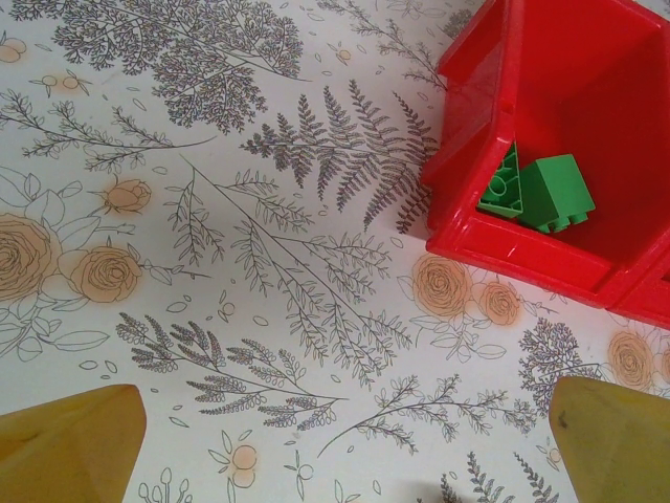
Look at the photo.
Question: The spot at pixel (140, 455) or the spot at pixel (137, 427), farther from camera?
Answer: spot at pixel (140, 455)

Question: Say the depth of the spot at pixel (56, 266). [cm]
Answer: 18.1

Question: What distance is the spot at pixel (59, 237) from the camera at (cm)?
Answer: 18.4

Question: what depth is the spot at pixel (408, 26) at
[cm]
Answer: 29.2

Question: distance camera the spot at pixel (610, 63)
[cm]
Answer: 27.2

